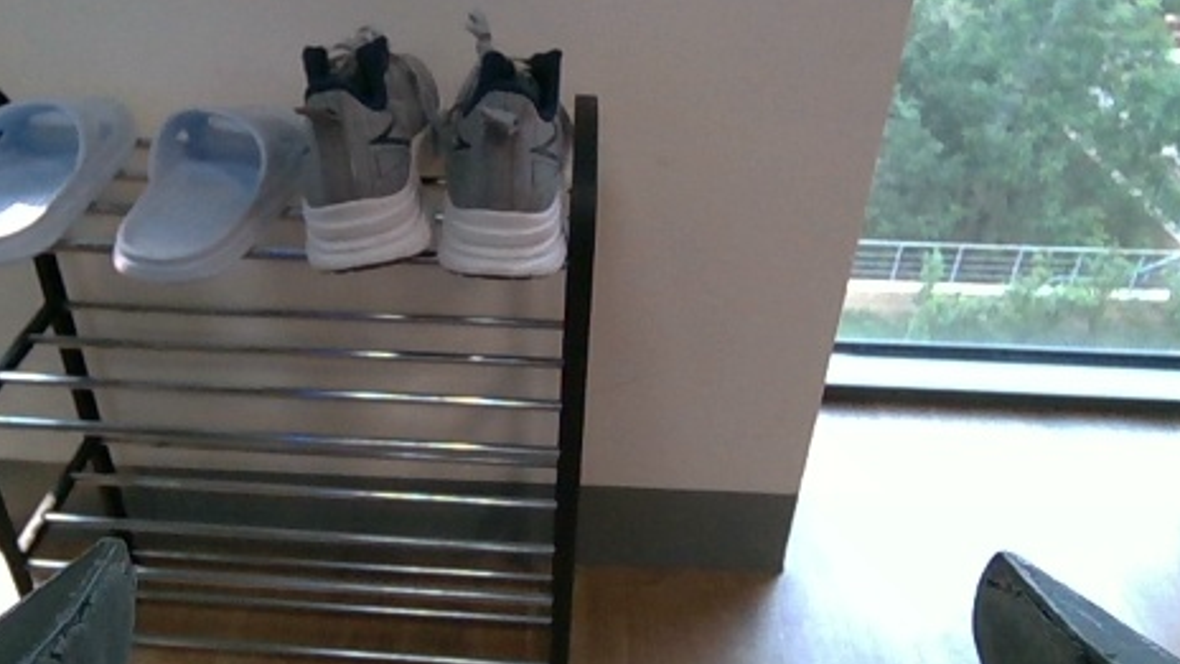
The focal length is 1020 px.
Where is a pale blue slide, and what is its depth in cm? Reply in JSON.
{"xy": [227, 166], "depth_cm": 69.4}
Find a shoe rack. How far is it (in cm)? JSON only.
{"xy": [408, 543], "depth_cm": 106.3}
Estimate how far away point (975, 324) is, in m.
1.305
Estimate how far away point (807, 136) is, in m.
0.791
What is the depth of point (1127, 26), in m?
1.068
